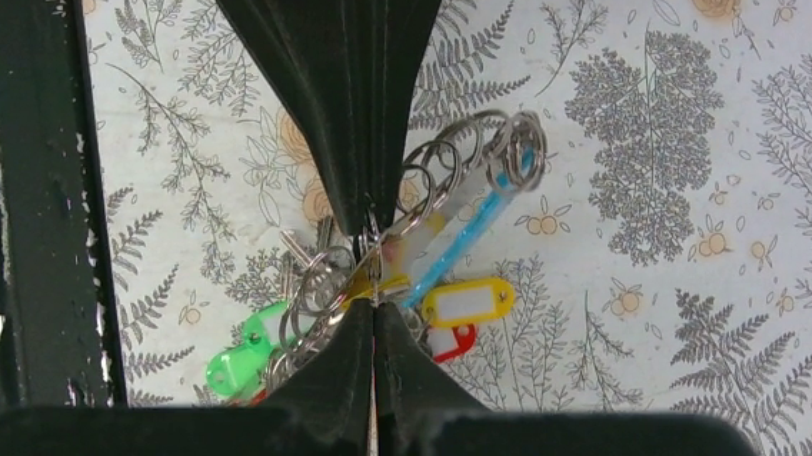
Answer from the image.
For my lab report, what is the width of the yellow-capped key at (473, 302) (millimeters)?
approx. 20 millimetres
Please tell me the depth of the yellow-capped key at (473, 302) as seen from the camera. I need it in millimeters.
approx. 277 millimetres
